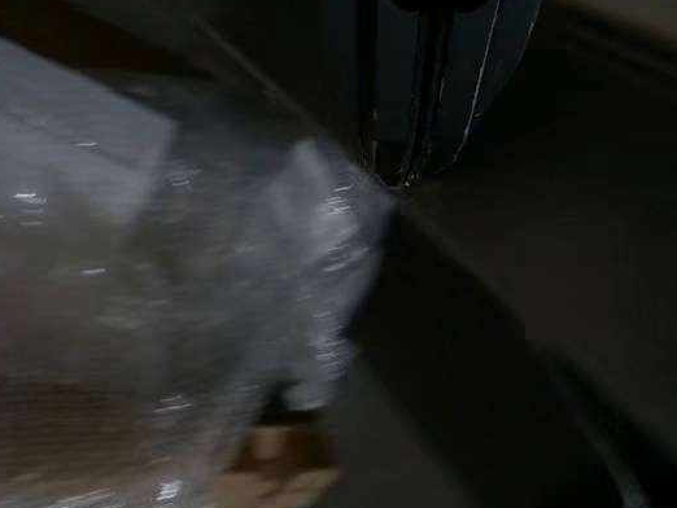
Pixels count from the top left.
**Question:** Checking: how far is the surface at (x=503, y=14) from my camera right now? (Unit: millimeters) Roughly is fine. Tell me briefly.
**Answer:** The surface at (x=503, y=14) is at a depth of 69 millimeters.

**Question:** Please tell me the depth of the surface at (x=474, y=71) as seen from the camera. (Unit: millimeters) Roughly is fine. Use a full sentence.
**Answer:** The image puts the surface at (x=474, y=71) at a depth of 77 millimeters.

**Question:** In this picture, how far from the camera is the surface at (x=496, y=49)? (Unit: millimeters) Roughly is fine. Use a full sentence.
**Answer:** From the viewpoint of this photo, the surface at (x=496, y=49) is 73 millimeters away.

**Question:** The surface at (x=65, y=105) nearer to the lens than the surface at (x=392, y=109)? Answer yes or no.
**Answer:** no

**Question:** Depth to the surface at (x=464, y=125), please. (Unit: millimeters) Roughly is fine. Use a full sentence.
**Answer:** The distance between the lens and the surface at (x=464, y=125) is 87 millimeters.

**Question:** If I drew a straight line from the surface at (x=65, y=105) to the surface at (x=392, y=109), how long would it be? (Unit: millimeters) Roughly is fine. Use a full sentence.
**Answer:** The 3D distance between the surface at (x=65, y=105) and the surface at (x=392, y=109) comes to 378 millimeters.

